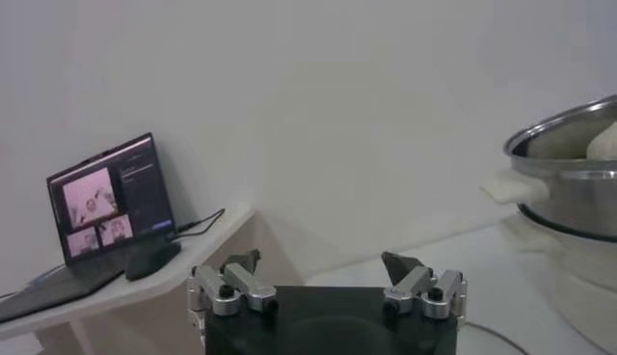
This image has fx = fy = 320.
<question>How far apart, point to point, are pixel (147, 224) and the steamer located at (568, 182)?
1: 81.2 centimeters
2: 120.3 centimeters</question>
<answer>1</answer>
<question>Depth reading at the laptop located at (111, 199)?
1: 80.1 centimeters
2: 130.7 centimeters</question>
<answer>1</answer>
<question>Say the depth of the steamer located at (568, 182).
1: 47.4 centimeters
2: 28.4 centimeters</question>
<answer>2</answer>
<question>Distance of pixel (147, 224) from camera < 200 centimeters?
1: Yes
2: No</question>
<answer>1</answer>
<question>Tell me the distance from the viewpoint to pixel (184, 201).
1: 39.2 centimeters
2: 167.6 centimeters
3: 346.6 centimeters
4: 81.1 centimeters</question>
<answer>4</answer>
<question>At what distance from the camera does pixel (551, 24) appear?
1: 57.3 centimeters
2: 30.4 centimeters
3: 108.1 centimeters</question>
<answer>1</answer>
